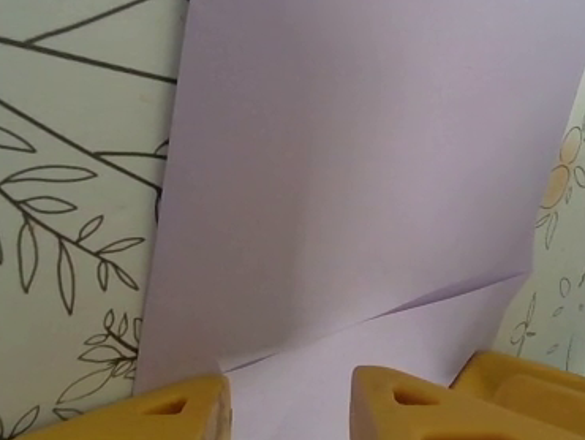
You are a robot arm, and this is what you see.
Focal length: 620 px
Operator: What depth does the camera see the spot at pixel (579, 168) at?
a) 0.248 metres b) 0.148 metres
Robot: b
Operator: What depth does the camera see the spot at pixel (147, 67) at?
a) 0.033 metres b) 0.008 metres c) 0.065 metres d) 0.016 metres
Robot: c
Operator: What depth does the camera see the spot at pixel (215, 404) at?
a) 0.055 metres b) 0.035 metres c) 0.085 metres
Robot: c
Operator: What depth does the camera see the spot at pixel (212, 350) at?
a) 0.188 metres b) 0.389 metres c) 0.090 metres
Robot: c
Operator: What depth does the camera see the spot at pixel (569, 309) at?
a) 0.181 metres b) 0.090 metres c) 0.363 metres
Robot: a
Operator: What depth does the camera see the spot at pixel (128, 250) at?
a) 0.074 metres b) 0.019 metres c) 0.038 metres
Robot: a
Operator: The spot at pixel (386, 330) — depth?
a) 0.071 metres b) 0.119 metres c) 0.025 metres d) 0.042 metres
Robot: b
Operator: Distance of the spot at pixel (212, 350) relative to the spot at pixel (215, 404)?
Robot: 0.008 metres
